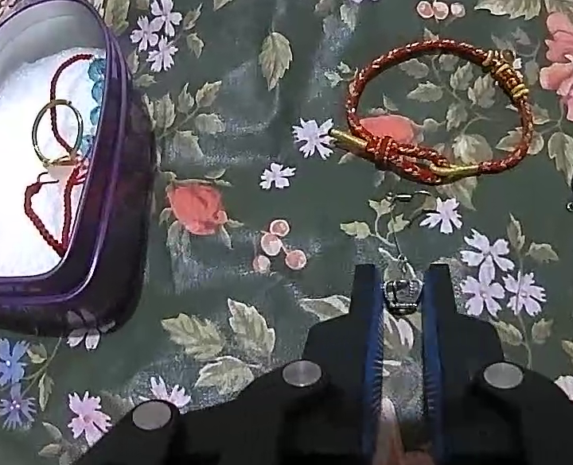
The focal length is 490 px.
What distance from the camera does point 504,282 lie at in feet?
0.414

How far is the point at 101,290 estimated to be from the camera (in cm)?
11.8

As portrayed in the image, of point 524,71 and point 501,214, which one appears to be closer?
point 501,214

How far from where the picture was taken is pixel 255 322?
0.416 feet

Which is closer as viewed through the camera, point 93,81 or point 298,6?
point 93,81

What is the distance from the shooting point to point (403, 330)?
12.4 cm

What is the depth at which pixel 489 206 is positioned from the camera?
0.137 m

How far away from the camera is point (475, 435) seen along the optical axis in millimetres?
69

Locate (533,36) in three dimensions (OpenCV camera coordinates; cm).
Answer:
(9.2, -7.4, 15.7)

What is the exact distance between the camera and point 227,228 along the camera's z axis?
13.9 centimetres

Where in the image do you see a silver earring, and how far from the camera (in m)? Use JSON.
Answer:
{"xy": [402, 296], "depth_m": 0.126}

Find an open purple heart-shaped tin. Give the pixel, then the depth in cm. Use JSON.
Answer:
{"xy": [122, 131], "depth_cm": 12.7}

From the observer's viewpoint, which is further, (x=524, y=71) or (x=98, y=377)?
(x=524, y=71)

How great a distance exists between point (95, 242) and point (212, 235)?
1.43 inches

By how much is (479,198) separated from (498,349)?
0.210 ft

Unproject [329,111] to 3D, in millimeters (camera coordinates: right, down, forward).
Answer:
(14, -40, 157)

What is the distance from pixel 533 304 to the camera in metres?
0.123

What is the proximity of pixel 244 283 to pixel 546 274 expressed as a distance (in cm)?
8.5

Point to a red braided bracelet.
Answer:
(358,99)
